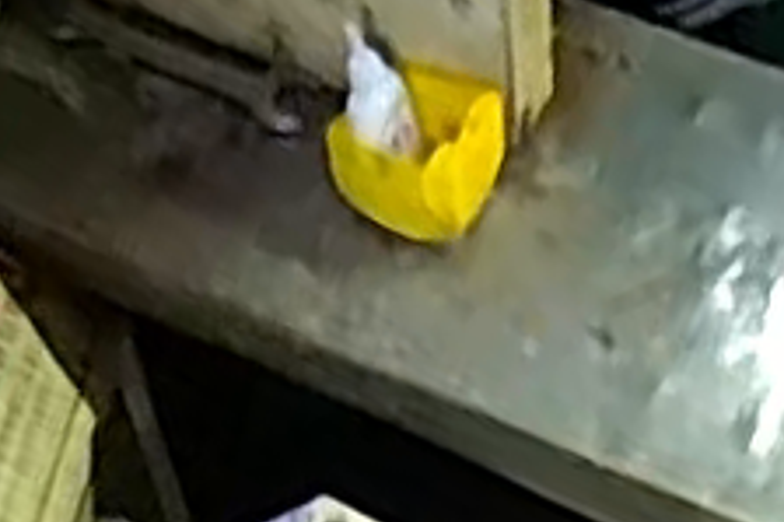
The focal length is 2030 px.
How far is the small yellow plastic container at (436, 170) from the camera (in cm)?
89.7
